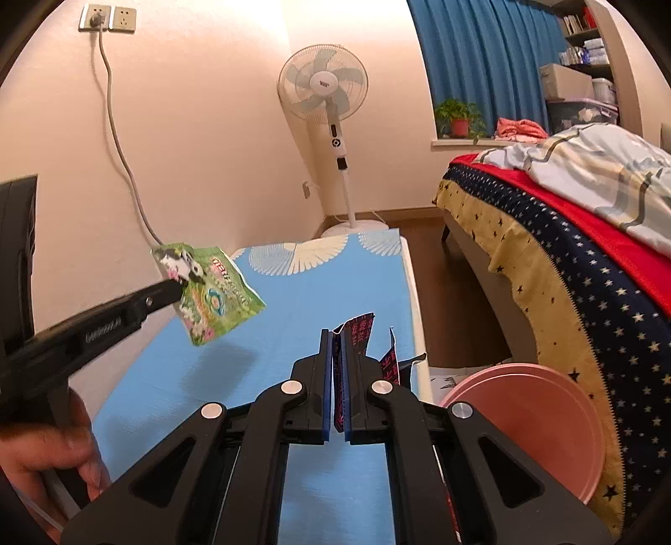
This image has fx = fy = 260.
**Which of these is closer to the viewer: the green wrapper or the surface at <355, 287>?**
The green wrapper is in front.

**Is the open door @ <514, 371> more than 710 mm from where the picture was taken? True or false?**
This photo doesn't show any open door.

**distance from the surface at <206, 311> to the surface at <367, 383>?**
Best guess: 169 mm.

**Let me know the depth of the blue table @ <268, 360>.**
334 mm from the camera.

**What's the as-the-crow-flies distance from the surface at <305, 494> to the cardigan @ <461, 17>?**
No cardigan in view, so I can't say.

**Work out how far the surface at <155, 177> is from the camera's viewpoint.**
412 mm or so.

